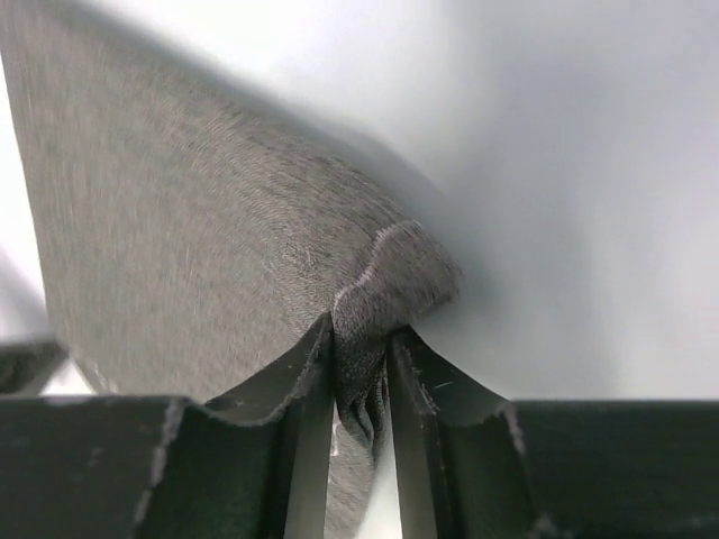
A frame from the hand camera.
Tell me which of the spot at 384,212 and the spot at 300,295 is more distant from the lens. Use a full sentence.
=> Between the spot at 384,212 and the spot at 300,295, the one lying at greater depth is the spot at 300,295.
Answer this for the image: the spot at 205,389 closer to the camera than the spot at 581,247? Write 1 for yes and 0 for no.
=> 0
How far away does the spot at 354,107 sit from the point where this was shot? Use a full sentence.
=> Relative to the camera, the spot at 354,107 sits at a depth of 15 centimeters.
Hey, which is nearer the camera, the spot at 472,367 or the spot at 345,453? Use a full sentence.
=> Of the two, the spot at 472,367 and the spot at 345,453, the one nearest the camera is the spot at 472,367.
